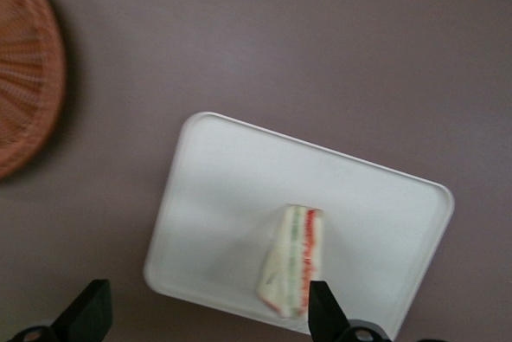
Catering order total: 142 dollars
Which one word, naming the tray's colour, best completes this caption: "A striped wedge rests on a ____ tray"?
White
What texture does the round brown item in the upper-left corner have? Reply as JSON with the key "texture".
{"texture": "woven"}
How much should the claw move across and up or down to aim at the basket seen at (x=2, y=68)?
Left: 276 mm, up: 142 mm
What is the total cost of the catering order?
The catering order costs 142 dollars in total.
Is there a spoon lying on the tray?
No, there is no spoon on the tray.
